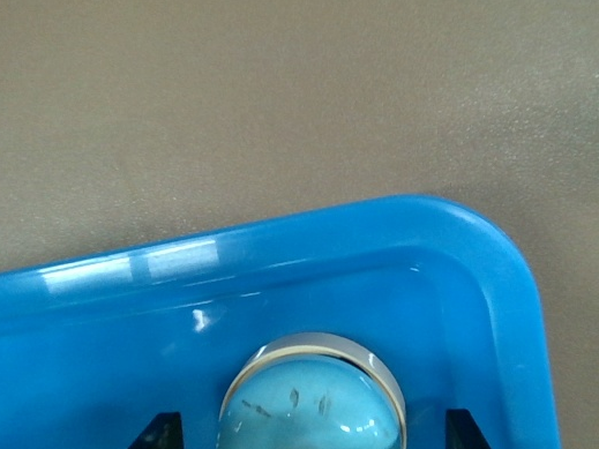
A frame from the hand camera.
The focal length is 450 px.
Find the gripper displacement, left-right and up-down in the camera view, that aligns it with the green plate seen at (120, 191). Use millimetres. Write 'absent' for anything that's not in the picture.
absent

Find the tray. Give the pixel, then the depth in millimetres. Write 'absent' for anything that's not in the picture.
(316, 238), 122 millimetres

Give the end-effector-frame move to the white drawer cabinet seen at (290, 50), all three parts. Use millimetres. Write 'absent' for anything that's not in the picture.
absent

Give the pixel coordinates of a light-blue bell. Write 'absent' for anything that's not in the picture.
(313, 432)

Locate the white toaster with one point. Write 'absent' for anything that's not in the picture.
absent

